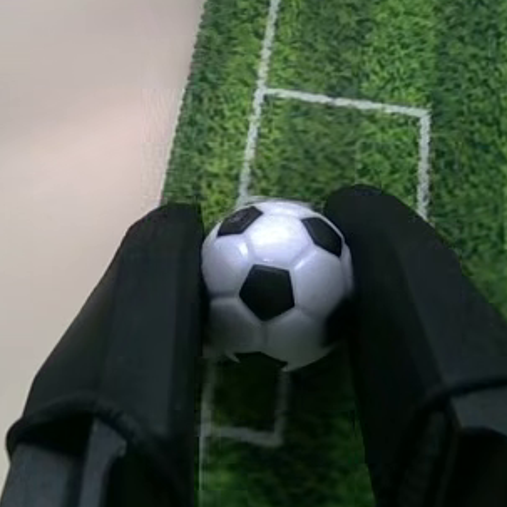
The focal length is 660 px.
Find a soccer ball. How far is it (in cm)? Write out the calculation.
Position in the image: (275, 283)
Opposite edges: (277, 201), (277, 358)
Apparent span = 358 − 201 = 157 px
True span ≈ 2.0 cm
Depth = focal length × true span ÷ apparent span = 660 × 2.0 ÷ 157 = 8.4 cm
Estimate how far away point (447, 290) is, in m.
0.069
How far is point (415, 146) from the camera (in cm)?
11.3
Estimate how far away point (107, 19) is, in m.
0.132
